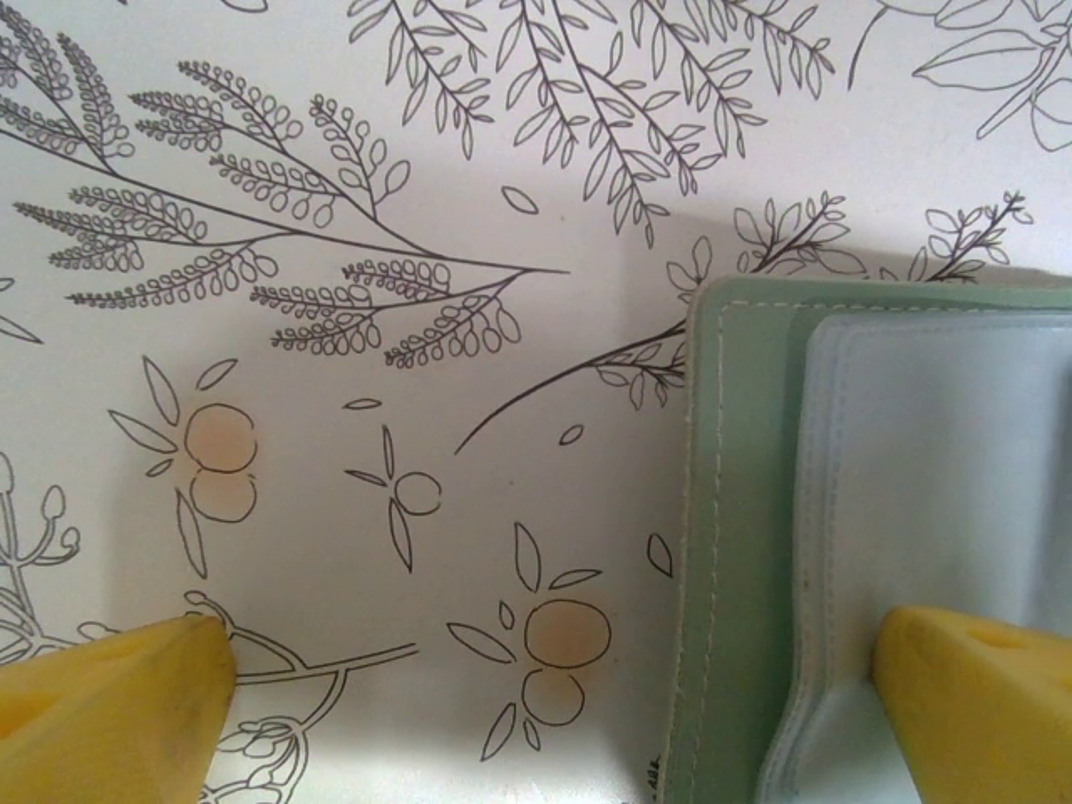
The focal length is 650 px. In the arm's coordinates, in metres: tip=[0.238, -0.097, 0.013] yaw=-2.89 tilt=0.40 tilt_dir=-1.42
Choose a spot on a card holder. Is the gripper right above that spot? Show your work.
Card holder: pixel (737, 553)
Going straight down, the gripper lands at: (553, 633)
Error right in the image ≈ 0.024 m
Error up in the image ≈ 0.014 m
Image right, in the arm's axes = (cos(yaw), sin(yaw)) = (cos(-2.89), sin(-2.89)) = (-0.969, -0.249)
Image up, in the arm's axes = (-sin(yaw), cos(yaw)) = (0.249, -0.969)
Move = error right * image right + error up * image up = 0.024 * (-0.969, -0.249) + 0.014 * (0.249, -0.969) = (-0.020, -0.020) m
Target = tip + move = (0.238, -0.097) + (-0.020, -0.020) = (0.218, -0.117) m
Length of the move = sqrt((-0.020)^2 + (-0.020)^2) = 0.028 m
Lined up (within 0.02 m)? 0.028 >= 0.02, so no
